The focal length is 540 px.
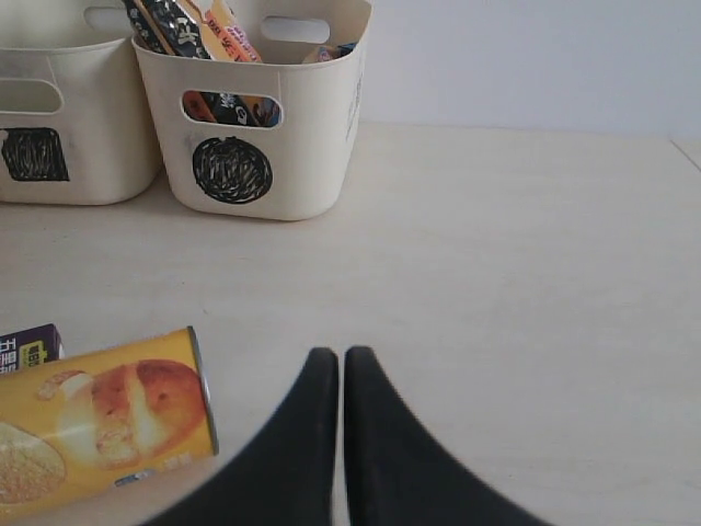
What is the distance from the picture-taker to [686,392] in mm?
341

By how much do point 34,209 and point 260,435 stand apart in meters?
0.49

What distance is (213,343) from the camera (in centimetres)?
36.2

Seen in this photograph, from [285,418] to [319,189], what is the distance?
1.280 ft

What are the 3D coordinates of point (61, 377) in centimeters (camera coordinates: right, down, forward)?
(-13.3, 6.4, 25.2)

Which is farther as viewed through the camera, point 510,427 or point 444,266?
point 444,266

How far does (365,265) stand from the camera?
43.6cm

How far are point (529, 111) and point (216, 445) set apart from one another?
1.747 feet

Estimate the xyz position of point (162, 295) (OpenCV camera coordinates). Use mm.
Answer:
(-137, 41, 399)

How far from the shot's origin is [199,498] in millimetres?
64

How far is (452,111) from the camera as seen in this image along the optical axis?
2.137 ft

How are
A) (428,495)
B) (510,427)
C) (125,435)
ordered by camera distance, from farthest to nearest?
1. (510,427)
2. (125,435)
3. (428,495)

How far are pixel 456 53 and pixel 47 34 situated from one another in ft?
1.49

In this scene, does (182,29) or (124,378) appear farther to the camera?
(182,29)

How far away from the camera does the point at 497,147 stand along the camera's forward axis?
0.62 m

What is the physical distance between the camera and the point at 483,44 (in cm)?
60.2

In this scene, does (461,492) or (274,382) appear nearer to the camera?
(461,492)

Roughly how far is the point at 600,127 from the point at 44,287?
0.60 meters

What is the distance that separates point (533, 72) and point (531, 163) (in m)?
0.11

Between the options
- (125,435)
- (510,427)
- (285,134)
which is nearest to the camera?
(125,435)

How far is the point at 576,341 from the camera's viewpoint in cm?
37.4

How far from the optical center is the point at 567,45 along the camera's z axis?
59.5cm

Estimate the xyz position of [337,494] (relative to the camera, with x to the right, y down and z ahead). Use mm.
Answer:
(-2, 50, 107)
